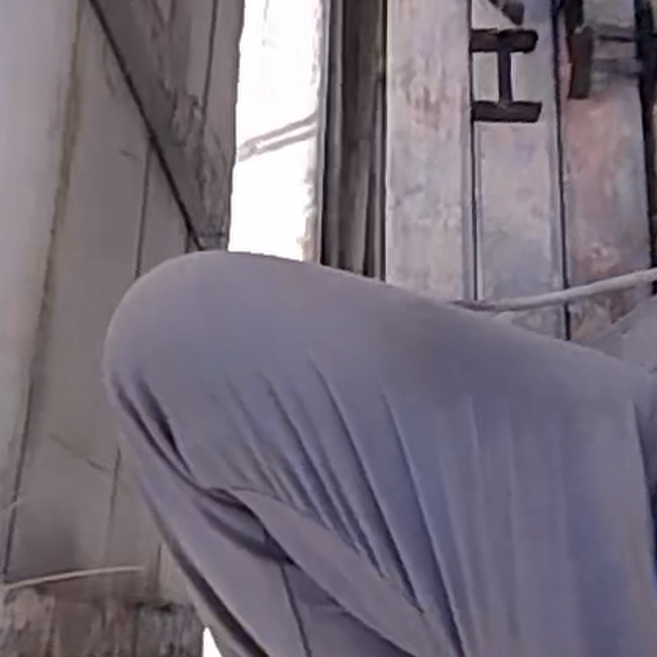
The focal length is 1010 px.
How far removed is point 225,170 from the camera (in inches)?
71.84

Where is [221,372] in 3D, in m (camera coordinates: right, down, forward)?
(-0.058, 0.024, 0.552)

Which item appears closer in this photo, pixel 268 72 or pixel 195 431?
pixel 195 431

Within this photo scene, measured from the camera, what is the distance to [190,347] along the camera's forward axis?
55.5cm

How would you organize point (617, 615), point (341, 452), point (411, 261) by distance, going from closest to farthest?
point (617, 615) → point (341, 452) → point (411, 261)

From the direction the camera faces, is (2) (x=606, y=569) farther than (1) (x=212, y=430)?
No

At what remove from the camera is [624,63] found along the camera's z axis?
941mm

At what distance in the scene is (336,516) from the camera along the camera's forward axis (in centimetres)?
52.8

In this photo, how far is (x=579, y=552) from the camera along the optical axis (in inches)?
18.98

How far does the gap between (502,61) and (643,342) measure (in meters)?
0.33

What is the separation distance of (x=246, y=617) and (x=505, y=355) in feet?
0.71

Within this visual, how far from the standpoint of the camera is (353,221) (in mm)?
1289

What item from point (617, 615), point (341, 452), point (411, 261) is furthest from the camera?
point (411, 261)

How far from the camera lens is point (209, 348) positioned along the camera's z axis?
554 millimetres

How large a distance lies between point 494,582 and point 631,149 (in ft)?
1.83

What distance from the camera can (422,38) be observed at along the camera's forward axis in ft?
3.13

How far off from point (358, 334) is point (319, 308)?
2.8cm

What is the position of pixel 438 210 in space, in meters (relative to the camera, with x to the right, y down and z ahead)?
(0.099, -0.105, 0.906)

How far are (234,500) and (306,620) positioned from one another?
0.08 m

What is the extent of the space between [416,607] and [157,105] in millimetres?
1134

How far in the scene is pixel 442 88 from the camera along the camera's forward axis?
3.068 ft

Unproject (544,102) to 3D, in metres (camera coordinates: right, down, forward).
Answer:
(0.199, -0.207, 0.926)

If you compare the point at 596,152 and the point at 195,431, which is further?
the point at 596,152
